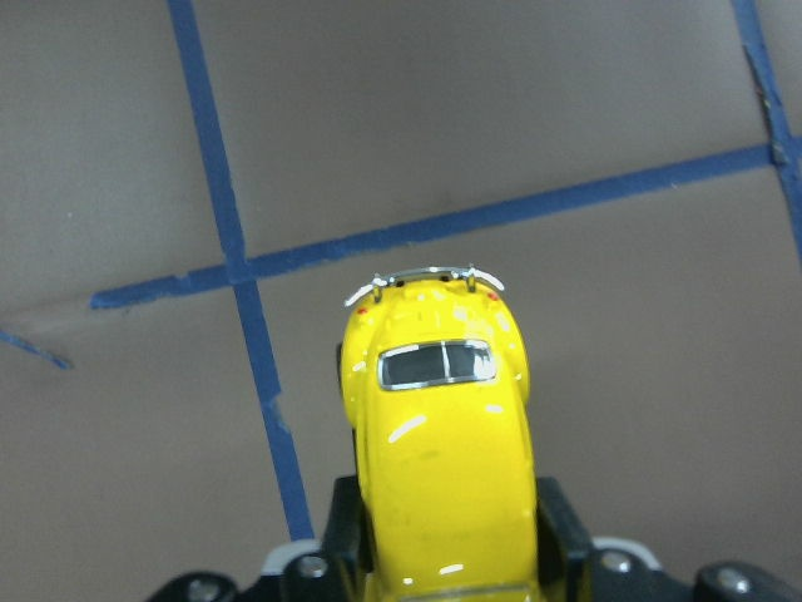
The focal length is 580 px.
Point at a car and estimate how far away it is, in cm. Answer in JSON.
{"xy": [432, 351], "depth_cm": 13.7}
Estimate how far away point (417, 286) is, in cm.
15.0
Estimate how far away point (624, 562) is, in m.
0.111
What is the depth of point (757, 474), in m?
0.245
